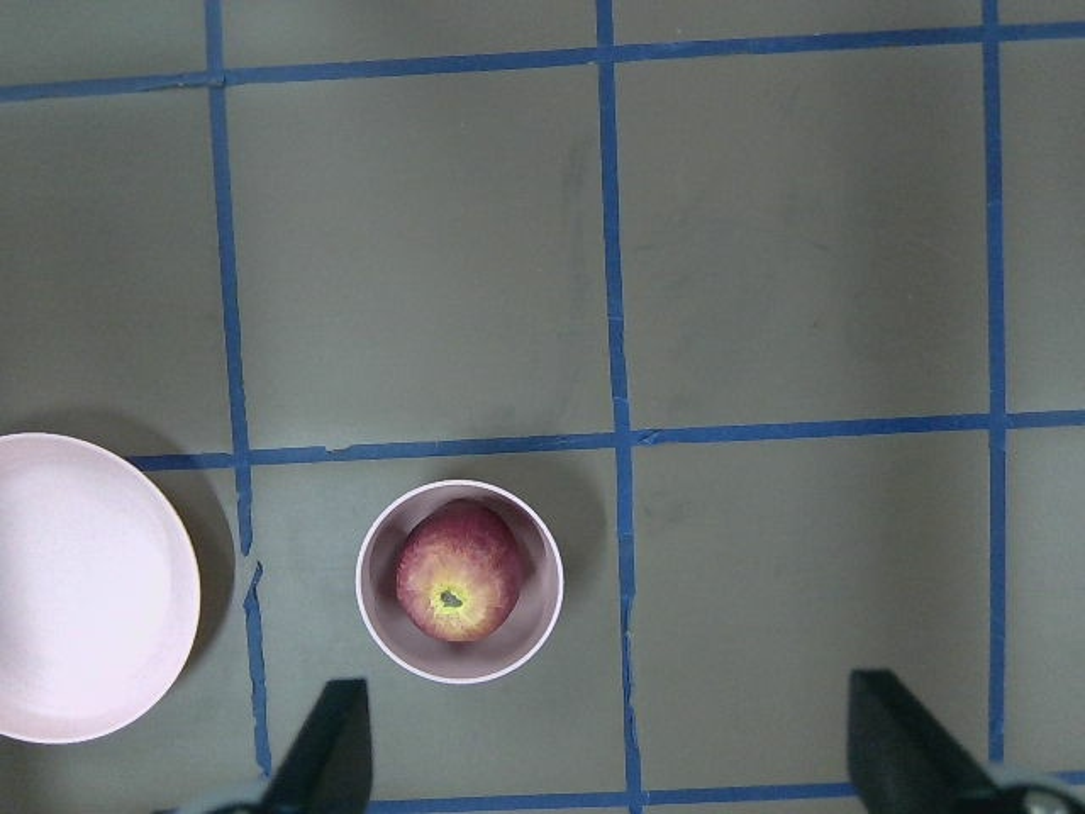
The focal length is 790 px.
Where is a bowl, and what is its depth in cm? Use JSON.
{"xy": [450, 662], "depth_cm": 47.1}
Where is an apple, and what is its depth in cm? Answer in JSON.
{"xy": [461, 567], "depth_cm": 43.7}
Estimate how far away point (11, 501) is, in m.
0.50
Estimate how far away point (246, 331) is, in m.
0.50
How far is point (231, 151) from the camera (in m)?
0.49
